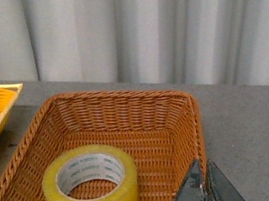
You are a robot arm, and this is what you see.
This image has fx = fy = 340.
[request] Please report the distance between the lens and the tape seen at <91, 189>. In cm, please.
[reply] about 45.6 centimetres
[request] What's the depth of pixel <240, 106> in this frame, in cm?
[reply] about 63.0 centimetres
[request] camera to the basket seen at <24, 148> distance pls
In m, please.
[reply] about 0.454 metres
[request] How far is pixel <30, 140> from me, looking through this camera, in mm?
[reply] about 468 millimetres
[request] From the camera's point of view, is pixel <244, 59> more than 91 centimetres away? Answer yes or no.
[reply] no
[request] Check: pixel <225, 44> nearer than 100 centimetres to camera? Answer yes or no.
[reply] yes
